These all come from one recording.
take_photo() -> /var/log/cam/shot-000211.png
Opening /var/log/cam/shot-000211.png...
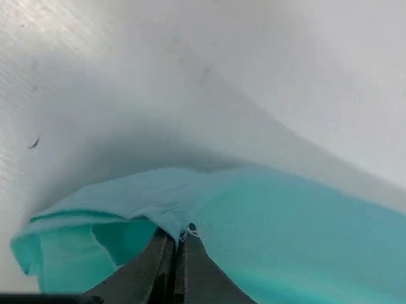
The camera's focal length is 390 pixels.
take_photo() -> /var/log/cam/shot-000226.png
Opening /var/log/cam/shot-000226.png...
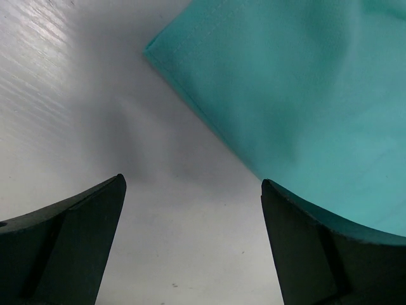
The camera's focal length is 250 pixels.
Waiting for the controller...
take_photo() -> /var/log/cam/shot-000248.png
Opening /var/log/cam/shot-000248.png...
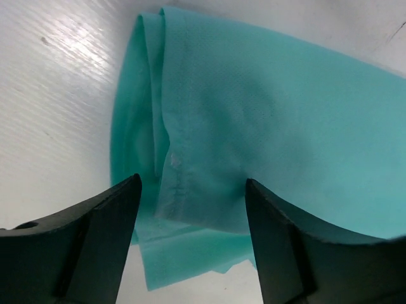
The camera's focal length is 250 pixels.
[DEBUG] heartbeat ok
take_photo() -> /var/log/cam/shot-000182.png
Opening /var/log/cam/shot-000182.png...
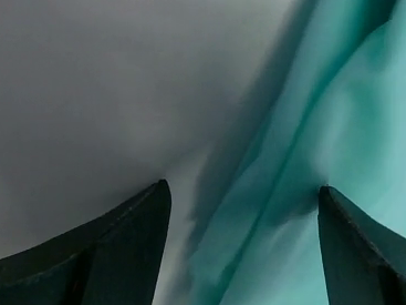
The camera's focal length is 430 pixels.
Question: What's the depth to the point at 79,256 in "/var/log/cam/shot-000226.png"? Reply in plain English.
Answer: About 3.8 inches.

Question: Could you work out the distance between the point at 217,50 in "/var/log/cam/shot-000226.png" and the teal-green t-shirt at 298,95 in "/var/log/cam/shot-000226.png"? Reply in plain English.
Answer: My estimate is 2.4 inches.

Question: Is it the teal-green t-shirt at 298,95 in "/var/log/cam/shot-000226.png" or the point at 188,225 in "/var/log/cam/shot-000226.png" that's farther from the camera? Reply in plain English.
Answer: That's the point at 188,225 in "/var/log/cam/shot-000226.png".

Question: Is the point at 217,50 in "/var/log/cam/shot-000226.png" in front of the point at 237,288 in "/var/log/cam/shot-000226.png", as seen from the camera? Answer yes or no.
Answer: yes

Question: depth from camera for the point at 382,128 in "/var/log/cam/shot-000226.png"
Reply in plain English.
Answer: I'd estimate 7.5 inches.

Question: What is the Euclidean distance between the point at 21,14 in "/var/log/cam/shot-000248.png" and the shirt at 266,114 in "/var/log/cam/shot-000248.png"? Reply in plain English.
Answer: Around 5.3 inches.

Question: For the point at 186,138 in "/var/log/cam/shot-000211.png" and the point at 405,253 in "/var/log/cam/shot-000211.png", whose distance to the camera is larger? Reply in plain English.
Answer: The point at 405,253 in "/var/log/cam/shot-000211.png" is further.

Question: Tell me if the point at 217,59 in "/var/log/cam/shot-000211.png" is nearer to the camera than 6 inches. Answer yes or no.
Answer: no

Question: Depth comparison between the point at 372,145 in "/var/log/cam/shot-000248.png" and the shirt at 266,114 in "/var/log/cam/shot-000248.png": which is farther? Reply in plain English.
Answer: That would be the point at 372,145 in "/var/log/cam/shot-000248.png".

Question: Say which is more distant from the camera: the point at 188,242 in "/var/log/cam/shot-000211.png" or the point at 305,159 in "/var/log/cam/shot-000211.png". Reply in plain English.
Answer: I'd go with the point at 305,159 in "/var/log/cam/shot-000211.png".

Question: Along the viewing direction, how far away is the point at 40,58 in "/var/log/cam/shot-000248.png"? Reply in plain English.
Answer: It's roughly 5.1 inches from the lens.

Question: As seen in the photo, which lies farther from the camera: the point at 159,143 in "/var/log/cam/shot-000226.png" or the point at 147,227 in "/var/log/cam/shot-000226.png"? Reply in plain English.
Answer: The point at 147,227 in "/var/log/cam/shot-000226.png" is more distant.

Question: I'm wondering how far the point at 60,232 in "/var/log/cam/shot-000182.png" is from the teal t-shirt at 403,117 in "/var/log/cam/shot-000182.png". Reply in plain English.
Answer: It's about 5.1 inches.

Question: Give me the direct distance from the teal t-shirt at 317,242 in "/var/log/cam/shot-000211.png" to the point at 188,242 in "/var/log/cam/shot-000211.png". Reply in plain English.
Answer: I get 11.8 inches.

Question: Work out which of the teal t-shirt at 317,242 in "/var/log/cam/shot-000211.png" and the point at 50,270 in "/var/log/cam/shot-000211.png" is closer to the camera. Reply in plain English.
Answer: It looks like the point at 50,270 in "/var/log/cam/shot-000211.png" is nearer.

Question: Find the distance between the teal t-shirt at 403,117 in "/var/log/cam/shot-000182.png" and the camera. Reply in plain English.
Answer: It's about 6.4 inches away.

